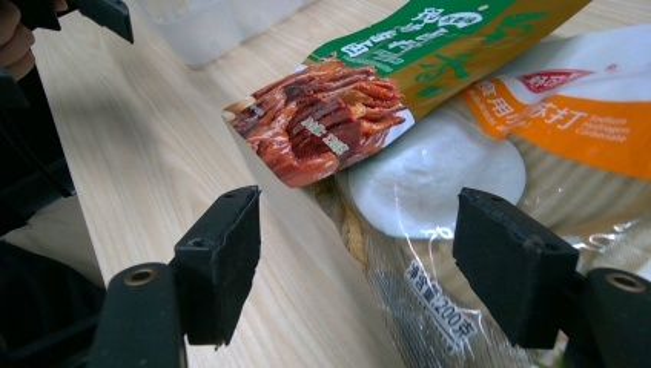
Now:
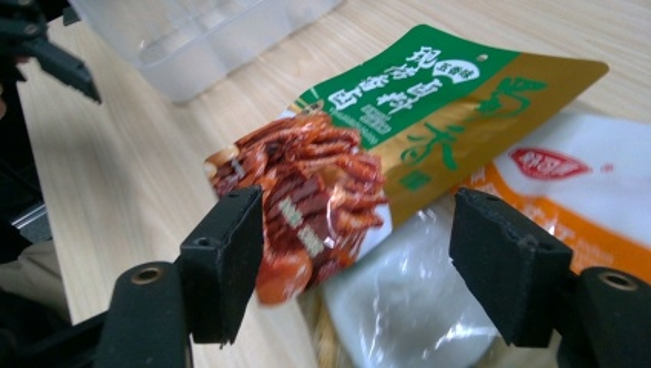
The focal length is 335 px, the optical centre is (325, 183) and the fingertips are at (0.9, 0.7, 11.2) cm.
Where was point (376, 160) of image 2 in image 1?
[392, 83]
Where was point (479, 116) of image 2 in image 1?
[486, 44]
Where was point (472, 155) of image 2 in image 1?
[481, 67]
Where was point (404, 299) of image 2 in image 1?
[431, 179]
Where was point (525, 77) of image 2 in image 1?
[526, 12]
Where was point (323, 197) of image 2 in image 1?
[344, 111]
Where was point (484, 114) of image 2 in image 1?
[490, 42]
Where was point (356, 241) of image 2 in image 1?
[381, 137]
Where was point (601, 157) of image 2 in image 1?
[604, 61]
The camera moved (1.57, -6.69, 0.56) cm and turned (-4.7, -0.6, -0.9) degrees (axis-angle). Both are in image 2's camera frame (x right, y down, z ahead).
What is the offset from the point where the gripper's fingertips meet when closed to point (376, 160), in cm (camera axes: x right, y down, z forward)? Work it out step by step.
Match in image 1: (392, 83)
Lens distortion: small
Without the rotation = (392, 83) rotated by (4.7, 0.6, 0.9) degrees = (399, 53)
Shift in y = 53 - 160 = -107 px
Pixels from centre = 53 - 183 = -130 px
Depth = (focal length * move down - pixels from centre * move ahead) / shift = (335 * (-6.69) - (-130) * 0.56) / (-107) = (-2241.15 - (-72.8)) / (-107) = -2168.35 / (-107) = 20.3 cm
Right of the camera = (x - centre x) * depth / focal length = (376 - 325) * 20.3 / 335 = 3.1 cm
Down from the camera = (y - centre y) * depth / focal length = (160 - 183) * 20.3 / 335 = -1.4 cm
From the fingertips = (right, down, depth) - fingertips = (3.1, -1.4, 20.3) - (0.9, 0.7, 11.2) = (2.2, -2.1, 9.1) cm
Would closing now pinch that exact spot? no
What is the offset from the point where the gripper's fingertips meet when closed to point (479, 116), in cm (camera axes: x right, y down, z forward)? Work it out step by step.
Match in image 1: (486, 44)
Lens distortion: small
Without the rotation = (486, 44) rotated by (4.7, 0.6, 0.9) degrees = (499, 12)
Shift in y = 12 - 116 = -104 px
Pixels from centre = 12 - 183 = -171 px
Depth = (focal length * move down - pixels from centre * move ahead) / shift = (335 * (-6.69) - (-171) * 0.56) / (-104) = (-2241.15 - (-95.76)) / (-104) = -2145.39 / (-104) = 20.6 cm
Right of the camera = (x - centre x) * depth / focal length = (479 - 325) * 20.6 / 335 = 9.5 cm
Down from the camera = (y - centre y) * depth / focal length = (116 - 183) * 20.6 / 335 = -4.1 cm
From the fingertips = (right, down, depth) - fingertips = (9.5, -4.1, 20.6) - (0.9, 0.7, 11.2) = (8.6, -4.8, 9.4) cm
Would closing now pinch that exact spot? no
